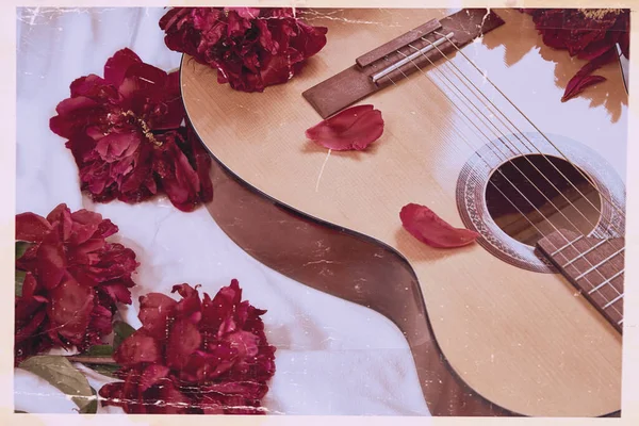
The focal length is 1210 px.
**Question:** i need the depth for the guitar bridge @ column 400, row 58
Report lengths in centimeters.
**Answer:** 107.0 cm.

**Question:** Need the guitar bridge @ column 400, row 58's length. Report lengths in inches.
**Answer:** Best guess, 7.0 in.

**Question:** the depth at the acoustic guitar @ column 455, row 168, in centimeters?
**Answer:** Its depth is about 102.6 cm.

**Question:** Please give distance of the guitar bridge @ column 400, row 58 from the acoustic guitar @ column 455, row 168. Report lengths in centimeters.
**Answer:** Roughly 11.7 cm in a straight line.

